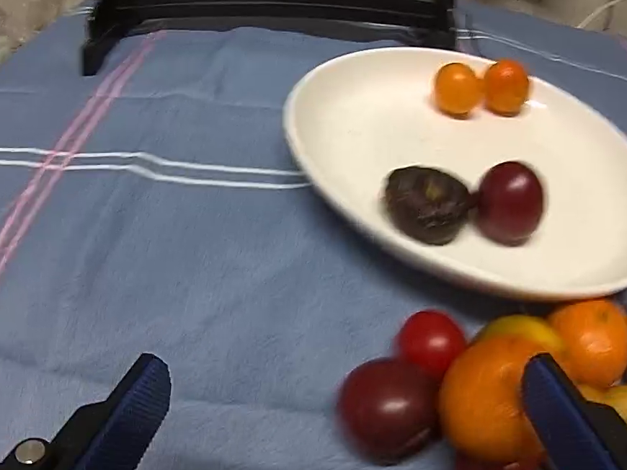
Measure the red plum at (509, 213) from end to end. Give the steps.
Physical span ≈ 4.5 cm
Opposite edges: (508, 246), (512, 161)
Span in the image = √((512 - 508)² + (246 - 161)²) = 85 px
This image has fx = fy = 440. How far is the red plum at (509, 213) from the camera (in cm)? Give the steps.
Depth = focal length × physical span / span in the image = 440 × 4.5 / 85 = 23.3 cm
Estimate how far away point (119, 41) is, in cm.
38.4
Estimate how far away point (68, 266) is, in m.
0.20
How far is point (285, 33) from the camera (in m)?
0.41
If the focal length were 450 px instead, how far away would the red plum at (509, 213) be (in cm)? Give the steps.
Depth = focal length × physical span / span in the image = 450 × 4.5 / 85 = 23.8 cm
